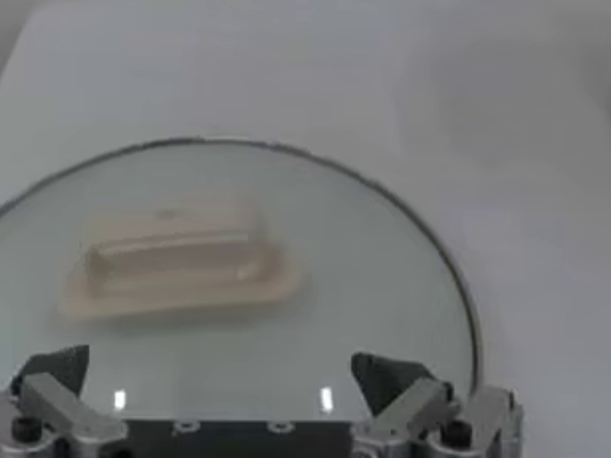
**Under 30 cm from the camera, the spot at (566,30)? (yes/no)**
no

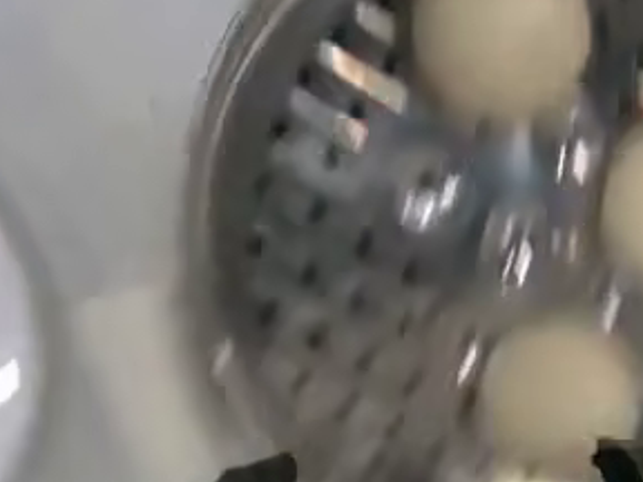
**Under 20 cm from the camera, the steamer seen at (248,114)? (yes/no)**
no

